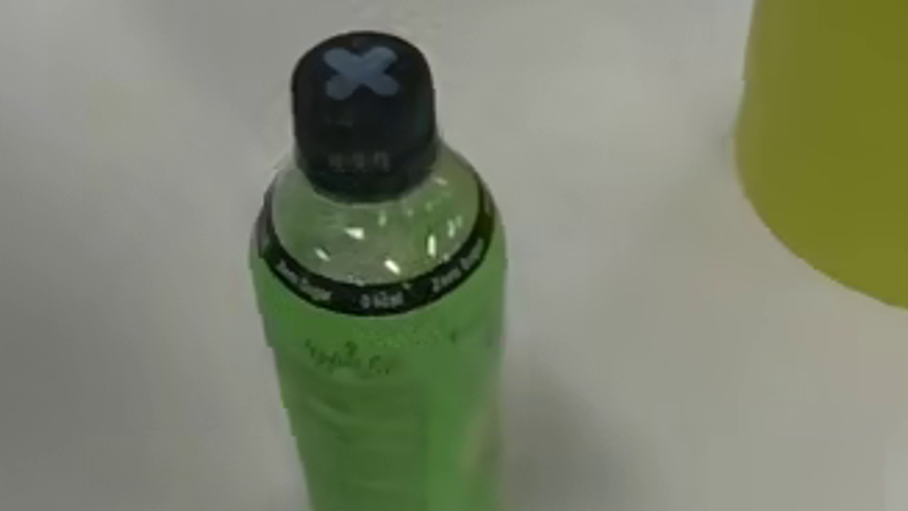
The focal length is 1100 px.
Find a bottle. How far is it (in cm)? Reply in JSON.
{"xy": [381, 279], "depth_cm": 24.2}
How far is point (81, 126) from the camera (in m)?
0.52
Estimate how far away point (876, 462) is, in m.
0.39
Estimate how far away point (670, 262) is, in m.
0.45
